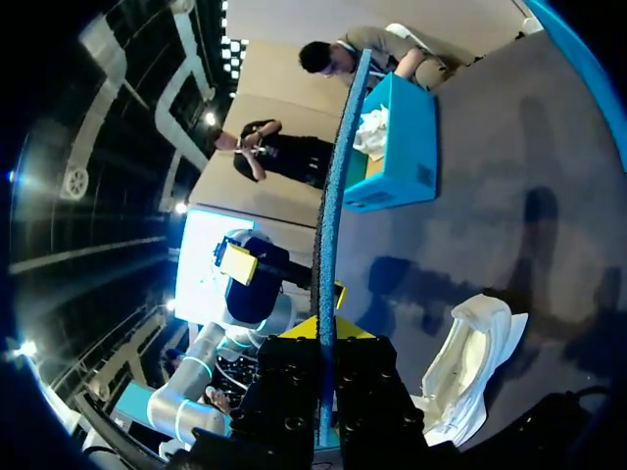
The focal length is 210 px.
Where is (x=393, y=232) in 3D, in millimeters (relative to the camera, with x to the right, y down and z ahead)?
(172, -22, 523)

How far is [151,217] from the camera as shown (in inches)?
139.72

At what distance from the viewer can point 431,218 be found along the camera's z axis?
0.395 m

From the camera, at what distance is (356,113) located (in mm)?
83

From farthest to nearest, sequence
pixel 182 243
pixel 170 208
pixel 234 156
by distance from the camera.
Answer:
pixel 170 208, pixel 234 156, pixel 182 243

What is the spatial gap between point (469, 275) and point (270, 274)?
0.309 metres

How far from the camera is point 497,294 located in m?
0.222

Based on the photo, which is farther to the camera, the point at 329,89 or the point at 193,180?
the point at 193,180

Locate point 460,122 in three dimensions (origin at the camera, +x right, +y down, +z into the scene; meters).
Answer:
(0.287, -0.254, 0.321)

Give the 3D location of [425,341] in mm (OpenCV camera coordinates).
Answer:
(191, 195, 335)

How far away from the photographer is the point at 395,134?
13.85 inches

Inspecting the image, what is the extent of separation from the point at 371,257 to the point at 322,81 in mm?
2110

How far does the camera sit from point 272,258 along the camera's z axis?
0.803ft

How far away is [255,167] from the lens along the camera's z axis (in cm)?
166.8

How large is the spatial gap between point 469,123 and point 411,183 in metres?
0.194

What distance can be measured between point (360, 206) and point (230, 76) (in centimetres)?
566.9

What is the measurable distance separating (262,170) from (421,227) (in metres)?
1.640

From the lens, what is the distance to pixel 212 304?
5.201ft

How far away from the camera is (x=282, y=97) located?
6.438ft

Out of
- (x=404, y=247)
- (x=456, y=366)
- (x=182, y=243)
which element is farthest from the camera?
(x=182, y=243)

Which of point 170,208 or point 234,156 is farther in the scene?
point 170,208

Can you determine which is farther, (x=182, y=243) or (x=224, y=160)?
(x=224, y=160)

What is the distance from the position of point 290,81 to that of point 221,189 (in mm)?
1395
